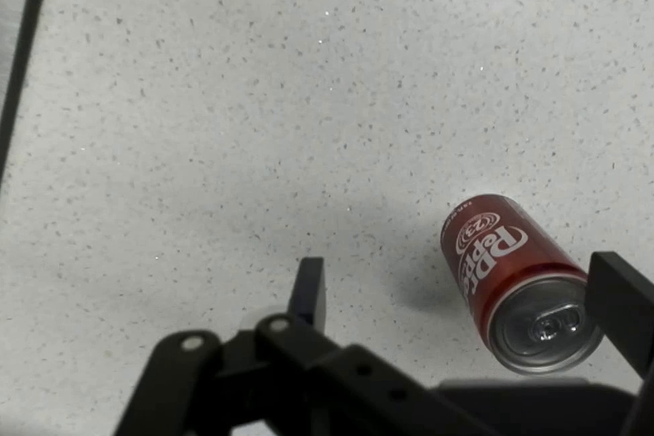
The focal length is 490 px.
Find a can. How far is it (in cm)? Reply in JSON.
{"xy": [519, 277], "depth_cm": 21.3}
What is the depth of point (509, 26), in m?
0.27
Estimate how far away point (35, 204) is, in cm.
29.1
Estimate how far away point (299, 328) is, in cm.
11.1
